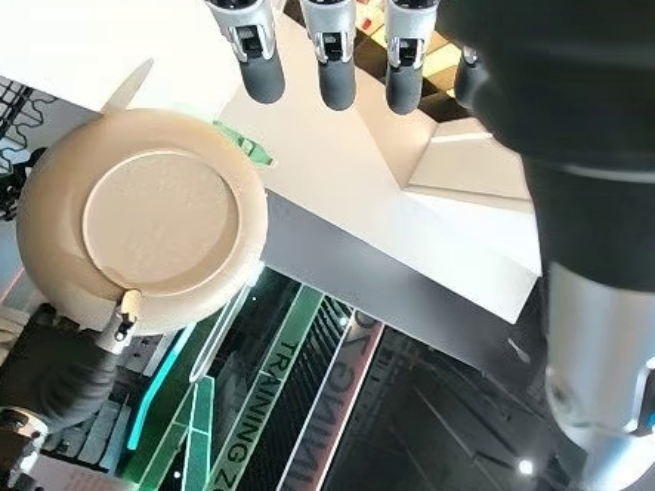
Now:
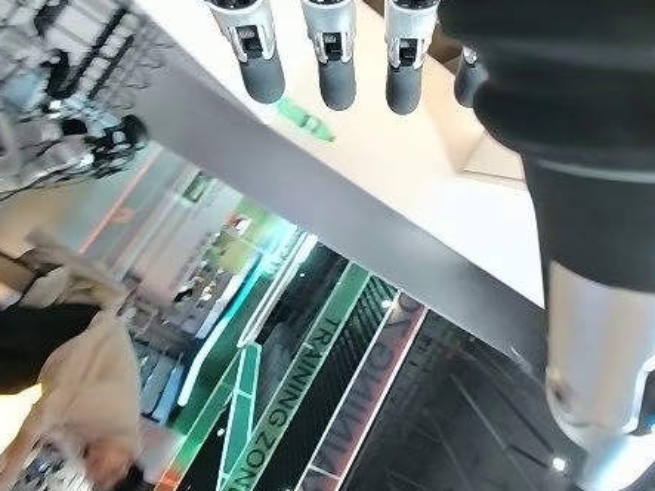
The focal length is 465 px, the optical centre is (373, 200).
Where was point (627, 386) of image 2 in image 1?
on the gripper
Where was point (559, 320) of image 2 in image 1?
on the gripper
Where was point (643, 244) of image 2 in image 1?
on the gripper
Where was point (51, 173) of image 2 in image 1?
out of view
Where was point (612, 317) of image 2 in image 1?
on the gripper
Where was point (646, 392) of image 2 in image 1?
on the gripper
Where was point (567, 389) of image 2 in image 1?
on the gripper
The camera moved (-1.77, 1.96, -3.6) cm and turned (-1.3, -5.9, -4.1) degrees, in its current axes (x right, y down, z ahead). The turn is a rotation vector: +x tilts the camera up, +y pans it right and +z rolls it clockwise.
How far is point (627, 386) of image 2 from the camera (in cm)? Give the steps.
Same point in image 1: it moves with the camera, so can't triangulate
Depth by eye: about 8.4 cm
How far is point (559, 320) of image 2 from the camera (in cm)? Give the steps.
Same point in image 1: it moves with the camera, so can't triangulate
Depth by eye: about 8.5 cm
